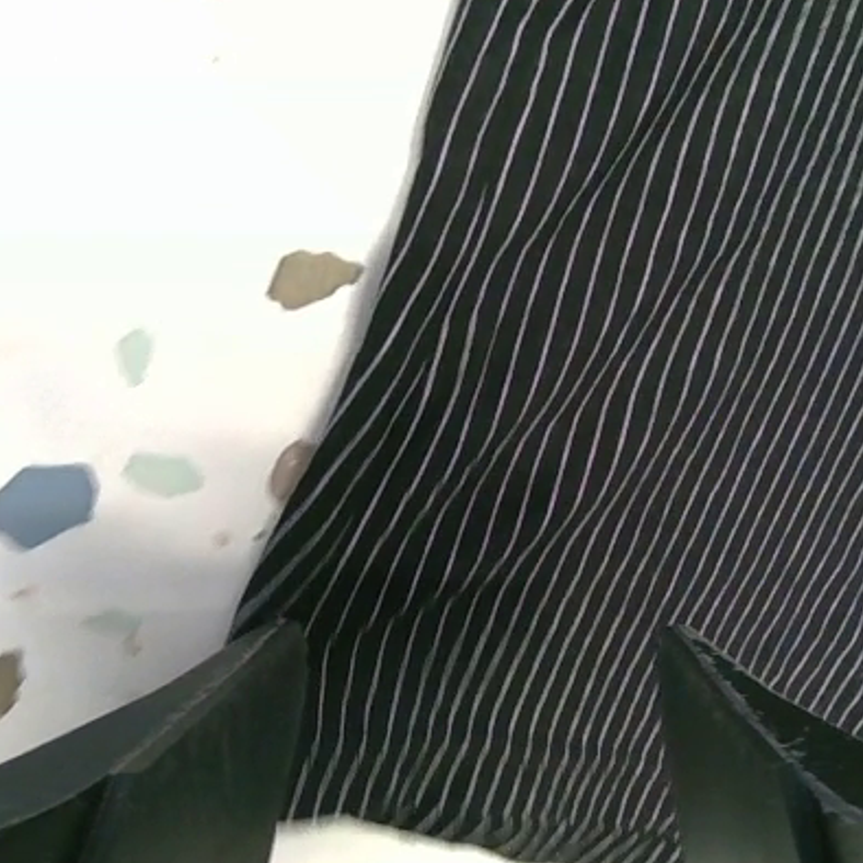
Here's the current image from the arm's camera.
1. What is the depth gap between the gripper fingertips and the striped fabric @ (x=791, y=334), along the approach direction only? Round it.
7 centimeters
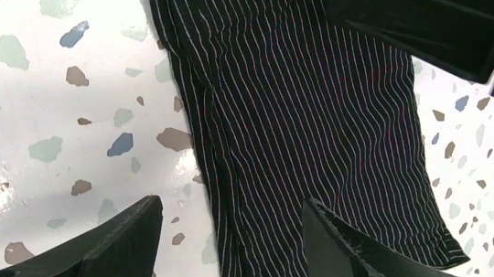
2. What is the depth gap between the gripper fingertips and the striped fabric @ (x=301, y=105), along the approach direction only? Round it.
9 centimeters
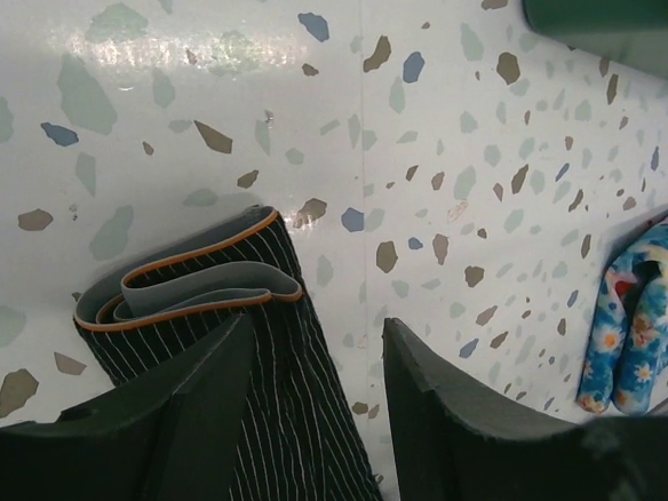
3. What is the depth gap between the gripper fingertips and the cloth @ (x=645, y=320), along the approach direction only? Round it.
12 centimeters
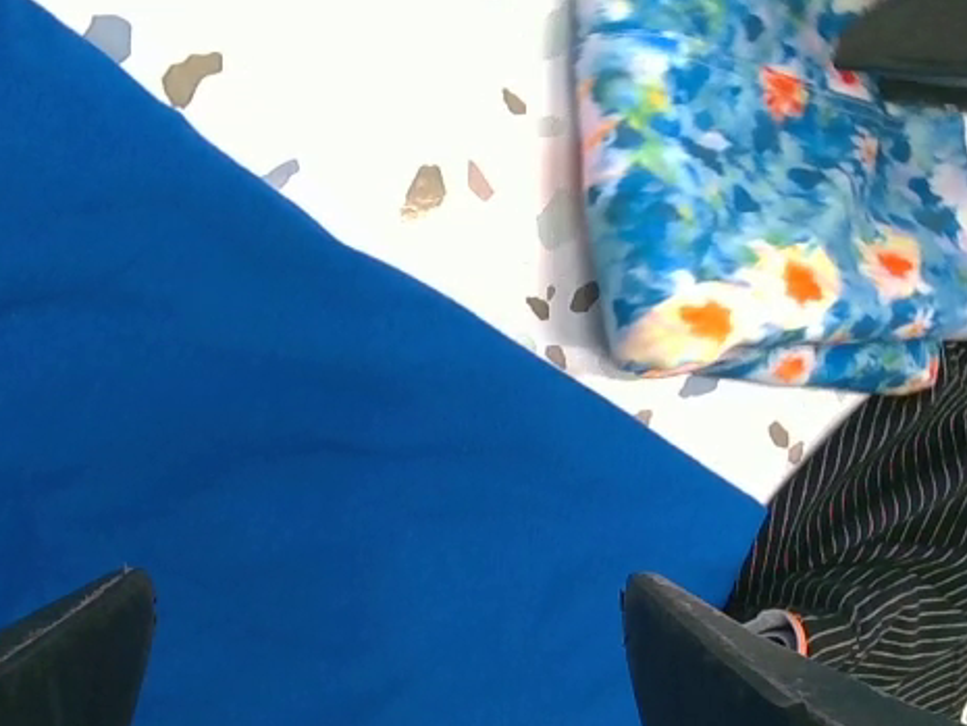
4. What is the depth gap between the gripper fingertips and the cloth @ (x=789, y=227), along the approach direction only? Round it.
14 centimeters
